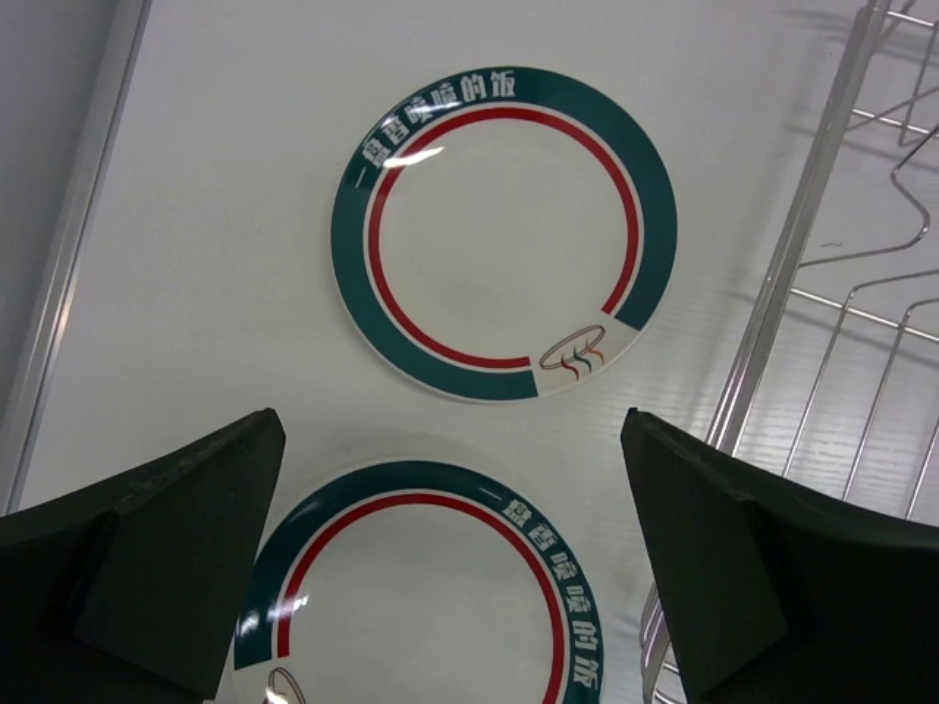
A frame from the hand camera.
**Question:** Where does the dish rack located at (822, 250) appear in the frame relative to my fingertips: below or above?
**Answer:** In the frame, the dish rack located at (822, 250) is above the fingertips.

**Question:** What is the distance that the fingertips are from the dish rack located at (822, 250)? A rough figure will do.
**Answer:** Around 28cm to the dish rack located at (822, 250).

